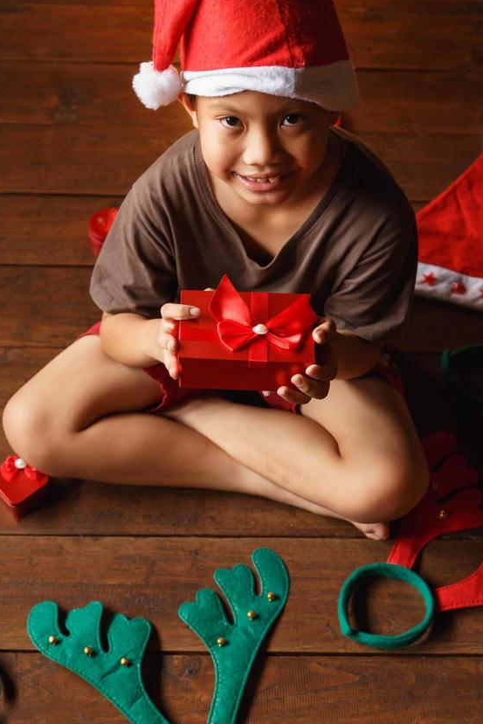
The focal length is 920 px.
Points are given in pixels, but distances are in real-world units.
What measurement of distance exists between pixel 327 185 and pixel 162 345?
265 mm

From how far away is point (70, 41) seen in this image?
1784mm

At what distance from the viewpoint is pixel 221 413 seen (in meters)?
1.23

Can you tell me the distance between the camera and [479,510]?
1.24 metres

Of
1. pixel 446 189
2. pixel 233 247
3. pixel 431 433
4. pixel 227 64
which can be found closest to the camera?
pixel 227 64

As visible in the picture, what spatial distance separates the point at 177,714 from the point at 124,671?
8cm

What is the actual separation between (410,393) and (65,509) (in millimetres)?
522

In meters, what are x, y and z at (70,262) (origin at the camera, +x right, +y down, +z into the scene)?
(-0.27, -0.16, 1.49)

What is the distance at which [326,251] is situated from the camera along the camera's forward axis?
108cm

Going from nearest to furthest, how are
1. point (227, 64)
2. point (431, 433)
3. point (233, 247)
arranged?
1. point (227, 64)
2. point (233, 247)
3. point (431, 433)

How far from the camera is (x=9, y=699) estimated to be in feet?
3.60

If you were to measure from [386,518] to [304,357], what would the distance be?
1.05 feet

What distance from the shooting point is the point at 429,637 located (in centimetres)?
115

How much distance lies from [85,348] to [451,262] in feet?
2.00

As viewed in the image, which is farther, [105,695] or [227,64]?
[105,695]

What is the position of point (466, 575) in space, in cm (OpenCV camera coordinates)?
(29, 28, 120)

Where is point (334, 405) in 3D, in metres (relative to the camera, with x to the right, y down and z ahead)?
(0.12, 0.06, 1.18)

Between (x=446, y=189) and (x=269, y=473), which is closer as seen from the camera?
(x=269, y=473)

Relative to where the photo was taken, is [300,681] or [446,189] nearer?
[300,681]

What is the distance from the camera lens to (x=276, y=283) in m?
1.11

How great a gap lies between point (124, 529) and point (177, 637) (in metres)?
0.16

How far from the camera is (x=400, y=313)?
1.10 m

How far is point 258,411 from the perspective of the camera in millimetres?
1223
